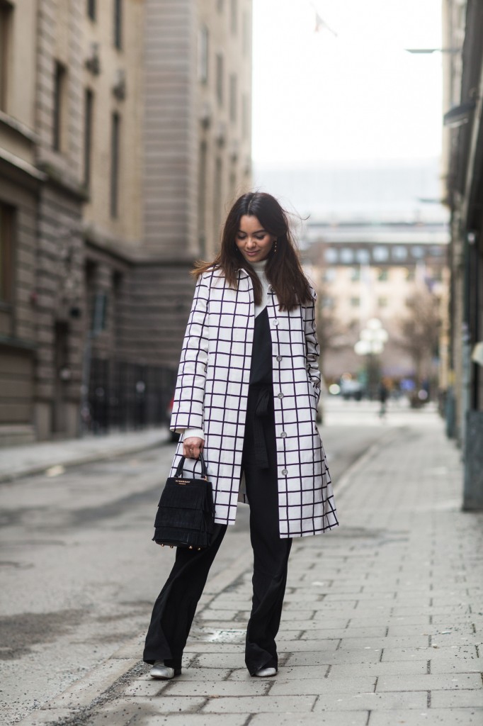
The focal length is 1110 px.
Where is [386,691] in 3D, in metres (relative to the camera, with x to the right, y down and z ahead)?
(0.52, 1.18, 3.99)

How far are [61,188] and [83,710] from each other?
72.6ft

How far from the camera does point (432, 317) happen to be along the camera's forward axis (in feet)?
217

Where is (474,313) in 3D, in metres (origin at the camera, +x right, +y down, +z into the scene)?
(3.15, -0.67, 14.98)

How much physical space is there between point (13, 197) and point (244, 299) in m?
19.0

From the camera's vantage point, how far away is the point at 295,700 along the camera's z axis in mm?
3971

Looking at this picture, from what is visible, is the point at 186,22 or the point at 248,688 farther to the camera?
the point at 186,22

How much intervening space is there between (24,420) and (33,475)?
6.98m

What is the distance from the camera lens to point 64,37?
26828 millimetres

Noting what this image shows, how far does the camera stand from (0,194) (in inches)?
861

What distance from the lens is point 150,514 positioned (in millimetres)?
11383

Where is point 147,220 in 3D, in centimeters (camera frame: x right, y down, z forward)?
(-318, -482, 3762)

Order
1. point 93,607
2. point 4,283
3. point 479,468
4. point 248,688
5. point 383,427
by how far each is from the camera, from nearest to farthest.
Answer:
point 248,688, point 93,607, point 479,468, point 4,283, point 383,427

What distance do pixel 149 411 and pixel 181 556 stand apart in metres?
29.2

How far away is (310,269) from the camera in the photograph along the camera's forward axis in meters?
49.6

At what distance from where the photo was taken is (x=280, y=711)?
3826 millimetres

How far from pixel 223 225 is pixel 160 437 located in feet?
73.3

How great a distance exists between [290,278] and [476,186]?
8.08m

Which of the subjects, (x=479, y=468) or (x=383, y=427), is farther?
(x=383, y=427)

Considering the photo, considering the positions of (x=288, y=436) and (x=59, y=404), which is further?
(x=59, y=404)

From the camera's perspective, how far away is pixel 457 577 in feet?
22.1

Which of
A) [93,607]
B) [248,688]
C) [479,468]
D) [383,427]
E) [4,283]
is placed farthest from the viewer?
[383,427]

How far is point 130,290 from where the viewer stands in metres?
37.1
